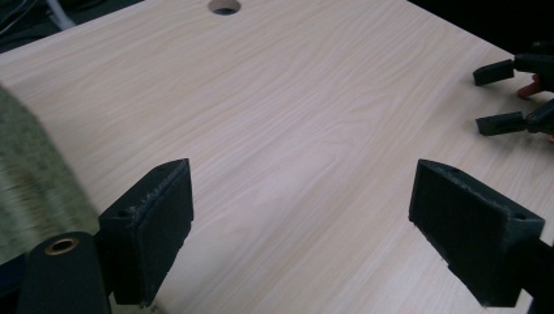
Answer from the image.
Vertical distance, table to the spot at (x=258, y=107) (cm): 0
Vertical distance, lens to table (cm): 25
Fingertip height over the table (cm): 15
